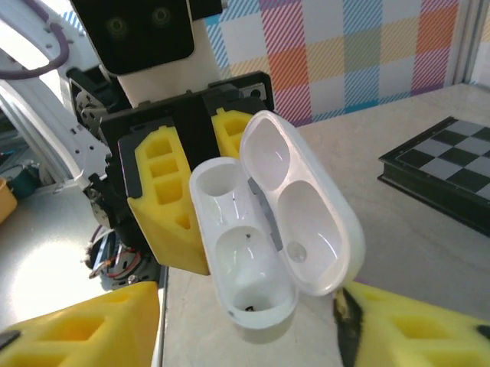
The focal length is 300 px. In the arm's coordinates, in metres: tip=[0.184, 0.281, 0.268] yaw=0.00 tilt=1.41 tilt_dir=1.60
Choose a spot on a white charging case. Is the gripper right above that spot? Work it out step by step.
White charging case: pixel (249, 267)
Where the gripper would land: (246, 297)
Error right in the picture ≈ 0.003 m
Error up in the picture ≈ 0.000 m
Picture right, in the arm's axes = (cos(yaw), sin(yaw)) = (cos(0.00), sin(0.00)) = (1.000, 0.000)
Picture up, in the arm's axes = (-sin(yaw), cos(yaw)) = (0.000, 1.000)
Move = error right × picture right + error up × picture up = 0.003 × (1.000, 0.000) + 0.000 × (0.000, 1.000) = (0.003, 0.000) m
Target = tip + move = (0.184, 0.281) + (0.003, 0.000) = (0.187, 0.281) m
Distance to move = √(0.003² + 0.000²) = 0.003 m
Lined up (within 0.02 m)? 0.003 < 0.02, so yes
